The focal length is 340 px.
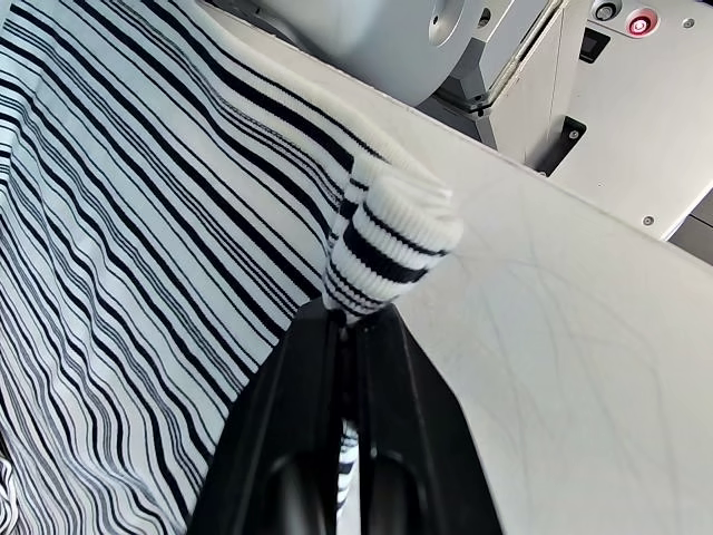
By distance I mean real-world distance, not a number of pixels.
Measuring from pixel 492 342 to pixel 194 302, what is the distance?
10.3 centimetres

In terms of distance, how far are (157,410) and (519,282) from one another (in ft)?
0.454

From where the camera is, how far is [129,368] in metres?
0.139

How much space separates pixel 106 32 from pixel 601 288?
0.205 meters

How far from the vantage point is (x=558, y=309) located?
0.091 meters

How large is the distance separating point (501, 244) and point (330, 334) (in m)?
0.058

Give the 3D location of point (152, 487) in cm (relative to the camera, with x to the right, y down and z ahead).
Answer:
(-8.2, 8.0, 13.4)

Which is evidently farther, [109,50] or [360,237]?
[109,50]

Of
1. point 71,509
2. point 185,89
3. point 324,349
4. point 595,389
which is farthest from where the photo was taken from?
point 71,509

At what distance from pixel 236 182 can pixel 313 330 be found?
71 mm

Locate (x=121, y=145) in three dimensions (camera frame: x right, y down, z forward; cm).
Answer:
(-9.6, -5.7, 13.7)

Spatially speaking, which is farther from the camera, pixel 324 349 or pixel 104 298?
pixel 104 298

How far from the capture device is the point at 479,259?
0.319 ft

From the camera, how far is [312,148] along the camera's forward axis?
0.099 meters

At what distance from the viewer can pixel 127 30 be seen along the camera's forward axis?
0.133 metres

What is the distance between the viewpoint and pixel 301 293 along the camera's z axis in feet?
0.343

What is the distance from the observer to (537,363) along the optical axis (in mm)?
92

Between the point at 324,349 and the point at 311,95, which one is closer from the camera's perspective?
the point at 324,349

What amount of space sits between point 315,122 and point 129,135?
8.8cm

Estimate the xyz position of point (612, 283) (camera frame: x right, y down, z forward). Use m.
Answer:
(0.065, -0.001, 0.087)

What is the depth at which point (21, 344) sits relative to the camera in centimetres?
18.7

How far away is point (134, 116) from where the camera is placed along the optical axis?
0.133 m

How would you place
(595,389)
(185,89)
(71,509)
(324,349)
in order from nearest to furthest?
1. (324,349)
2. (595,389)
3. (185,89)
4. (71,509)
